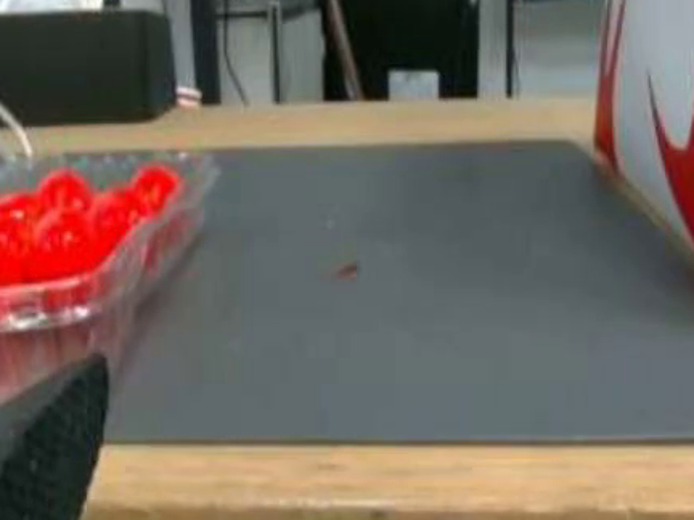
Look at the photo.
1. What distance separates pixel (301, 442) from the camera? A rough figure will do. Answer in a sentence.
Pixel (301, 442) has a depth from the camera of 21 cm.
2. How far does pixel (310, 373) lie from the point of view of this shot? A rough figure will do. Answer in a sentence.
Pixel (310, 373) is at a depth of 24 cm.
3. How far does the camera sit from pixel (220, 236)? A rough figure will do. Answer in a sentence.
In camera coordinates, pixel (220, 236) has a depth of 39 cm.
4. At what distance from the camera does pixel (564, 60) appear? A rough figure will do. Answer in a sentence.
Measured from the camera, pixel (564, 60) is 273 cm away.
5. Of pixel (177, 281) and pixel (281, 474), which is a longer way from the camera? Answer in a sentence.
Of pixel (177, 281) and pixel (281, 474), the more distant from the viewpoint is pixel (177, 281).
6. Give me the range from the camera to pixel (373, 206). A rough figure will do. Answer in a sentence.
The range from the camera to pixel (373, 206) is 43 cm.
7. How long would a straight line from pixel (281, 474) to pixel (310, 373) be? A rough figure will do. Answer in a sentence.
Pixel (310, 373) lies at a distance from pixel (281, 474) of about 5 cm.
